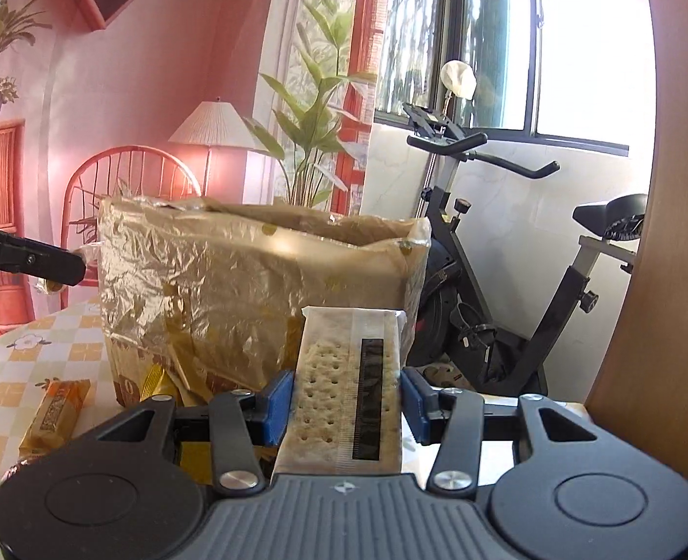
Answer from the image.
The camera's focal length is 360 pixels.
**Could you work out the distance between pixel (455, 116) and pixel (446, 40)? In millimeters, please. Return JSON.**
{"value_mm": 438}

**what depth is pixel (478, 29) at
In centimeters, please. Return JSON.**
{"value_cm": 145.7}

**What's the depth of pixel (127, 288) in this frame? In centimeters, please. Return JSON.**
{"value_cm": 27.8}

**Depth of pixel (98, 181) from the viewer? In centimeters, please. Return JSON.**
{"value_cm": 74.4}

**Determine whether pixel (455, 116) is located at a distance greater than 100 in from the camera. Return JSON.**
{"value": false}

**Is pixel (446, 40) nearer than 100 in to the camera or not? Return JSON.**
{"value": true}

